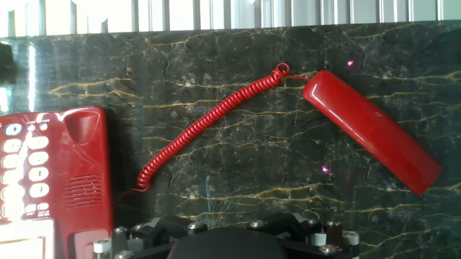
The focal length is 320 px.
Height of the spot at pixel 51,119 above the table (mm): 27
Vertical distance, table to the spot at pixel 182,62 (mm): 0
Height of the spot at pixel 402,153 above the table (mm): 36
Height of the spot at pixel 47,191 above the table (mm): 44
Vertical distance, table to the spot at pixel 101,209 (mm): 41
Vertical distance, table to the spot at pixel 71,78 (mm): 0
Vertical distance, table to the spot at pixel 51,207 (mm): 47
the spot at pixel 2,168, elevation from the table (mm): 39
